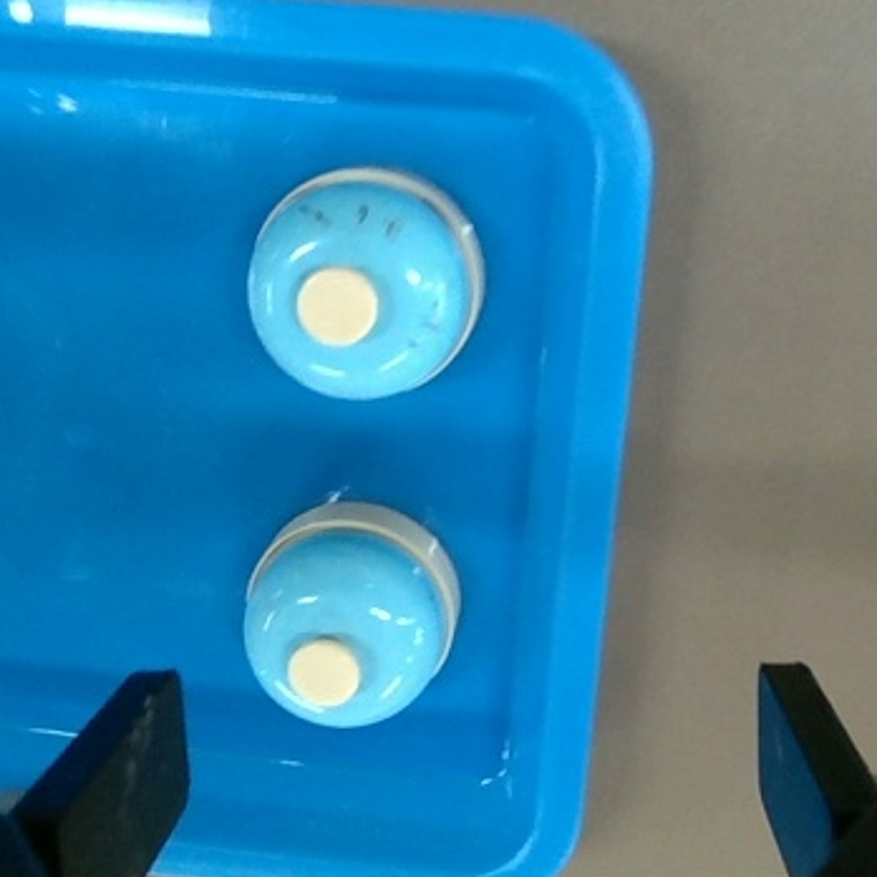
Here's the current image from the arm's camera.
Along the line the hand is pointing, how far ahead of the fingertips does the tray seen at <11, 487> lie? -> 143 millimetres
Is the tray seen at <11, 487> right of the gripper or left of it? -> left
